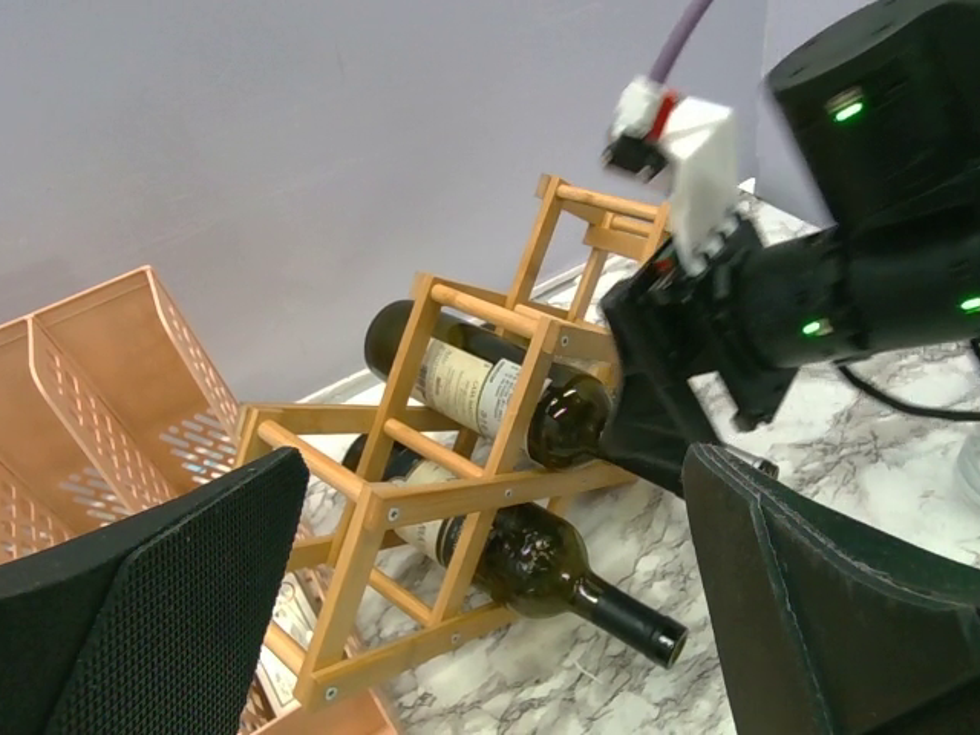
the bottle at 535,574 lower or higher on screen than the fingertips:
lower
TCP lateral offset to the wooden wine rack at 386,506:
0.062 meters to the left
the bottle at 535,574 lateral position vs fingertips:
0.015 meters to the right
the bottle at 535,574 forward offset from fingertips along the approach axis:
0.102 meters
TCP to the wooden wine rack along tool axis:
0.084 meters
